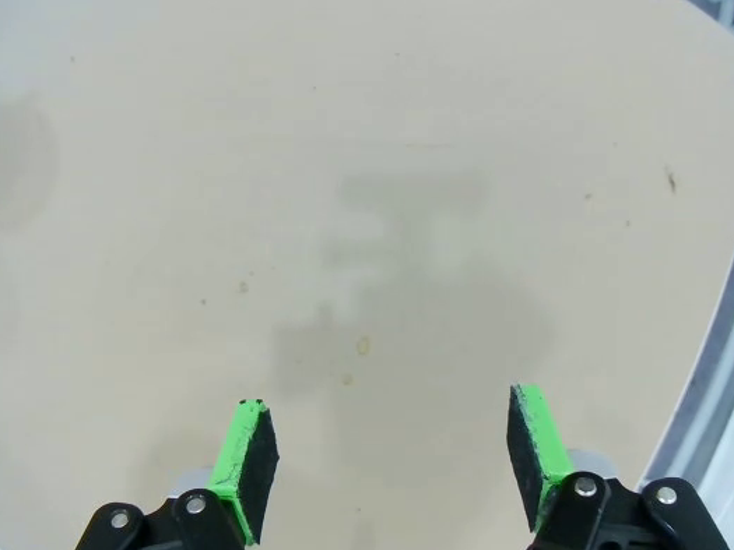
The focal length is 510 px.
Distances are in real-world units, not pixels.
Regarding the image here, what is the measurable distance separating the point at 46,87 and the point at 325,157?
0.197 meters

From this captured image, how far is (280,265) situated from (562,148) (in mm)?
187

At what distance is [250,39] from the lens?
0.911 ft

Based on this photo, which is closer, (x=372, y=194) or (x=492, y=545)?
(x=372, y=194)

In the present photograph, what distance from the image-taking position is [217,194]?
11.27 inches

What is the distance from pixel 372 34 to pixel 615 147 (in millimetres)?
169

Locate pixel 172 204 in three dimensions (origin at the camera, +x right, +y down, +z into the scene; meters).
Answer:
(-0.116, -0.043, 0.285)

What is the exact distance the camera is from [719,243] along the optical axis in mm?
304

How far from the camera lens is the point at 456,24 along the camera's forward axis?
0.925 feet

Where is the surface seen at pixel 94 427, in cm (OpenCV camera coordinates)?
(-18.5, 10.1, 29.7)

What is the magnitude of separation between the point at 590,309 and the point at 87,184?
33.0cm

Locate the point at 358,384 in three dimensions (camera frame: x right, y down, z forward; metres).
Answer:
(-0.005, 0.067, 0.302)

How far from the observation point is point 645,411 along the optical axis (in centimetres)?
31.7

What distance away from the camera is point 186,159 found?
28.3cm

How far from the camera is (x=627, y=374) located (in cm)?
31.2

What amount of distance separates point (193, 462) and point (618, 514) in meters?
0.280

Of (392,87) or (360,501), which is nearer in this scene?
(392,87)

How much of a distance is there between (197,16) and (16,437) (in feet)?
1.039

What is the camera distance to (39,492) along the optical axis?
29.9 cm

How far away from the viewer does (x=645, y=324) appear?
30.9 cm

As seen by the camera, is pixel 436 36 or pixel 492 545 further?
pixel 492 545
